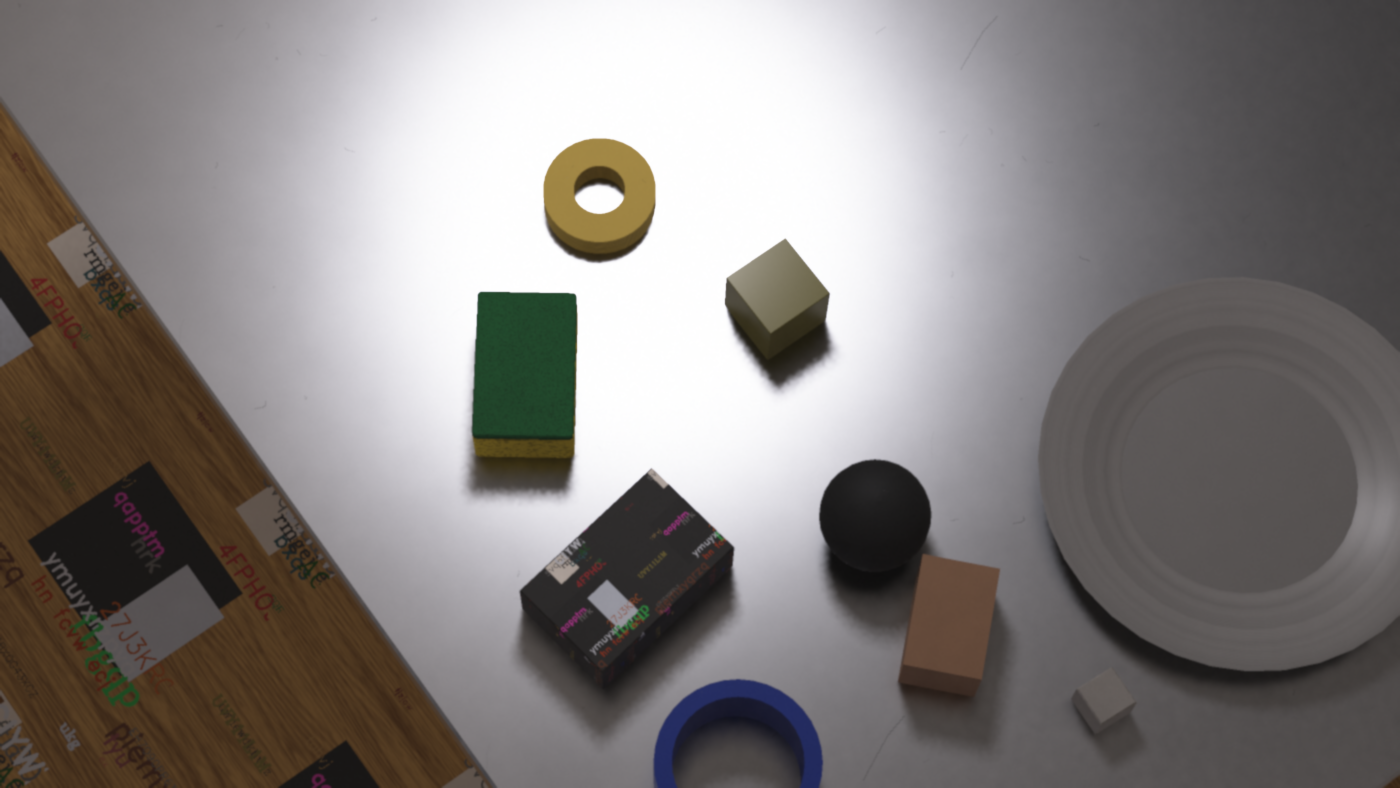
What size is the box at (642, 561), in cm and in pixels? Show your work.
Physical span ≈ 11.3 cm
Endpoints: (557, 643), (696, 511)
Span in pixels = √((696 - 557)² + (643 - 511)²) = 192 px
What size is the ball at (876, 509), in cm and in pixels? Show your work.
Physical span ≈ 6.6 cm
Endpoints: (857, 568), (892, 462)
Span in pixels = √((892 - 857)² + (568 - 462)²) = 112 px
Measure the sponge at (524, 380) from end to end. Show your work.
Physical span ≈ 10.0 cm
Endpoints: (523, 456), (527, 292)
Span in pixels = √((527 - 523)² + (456 - 292)²) = 164 px
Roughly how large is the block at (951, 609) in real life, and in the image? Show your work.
Physical span ≈ 7.6 cm
Endpoints: (938, 689), (960, 561)
Span in pixels = √((960 - 938)² + (689 - 561)²) = 130 px
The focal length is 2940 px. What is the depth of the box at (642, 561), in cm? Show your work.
Depth = focal length × physical span / span in pixels = 2940 × 11.3 / 192 = 173.0 cm
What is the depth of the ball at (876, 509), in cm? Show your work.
Depth = focal length × physical span / span in pixels = 2940 × 6.6 / 112 = 173.2 cm
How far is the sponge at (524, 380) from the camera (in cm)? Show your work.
Depth = focal length × physical span / span in pixels = 2940 × 10.0 / 164 = 179.3 cm
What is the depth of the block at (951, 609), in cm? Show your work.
Depth = focal length × physical span / span in pixels = 2940 × 7.6 / 130 = 171.9 cm
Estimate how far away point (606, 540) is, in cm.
173.0
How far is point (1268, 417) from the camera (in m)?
1.80
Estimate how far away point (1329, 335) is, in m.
1.81
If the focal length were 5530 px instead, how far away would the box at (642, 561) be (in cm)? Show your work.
Depth = focal length × physical span / span in pixels = 5530 × 11.3 / 192 = 325.5 cm
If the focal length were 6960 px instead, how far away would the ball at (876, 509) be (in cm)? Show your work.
Depth = focal length × physical span / span in pixels = 6960 × 6.6 / 112 = 410.1 cm
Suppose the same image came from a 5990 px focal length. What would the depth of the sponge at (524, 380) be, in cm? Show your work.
Depth = focal length × physical span / span in pixels = 5990 × 10.0 / 164 = 365.2 cm
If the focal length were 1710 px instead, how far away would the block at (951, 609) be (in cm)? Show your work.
Depth = focal length × physical span / span in pixels = 1710 × 7.6 / 130 = 100.0 cm
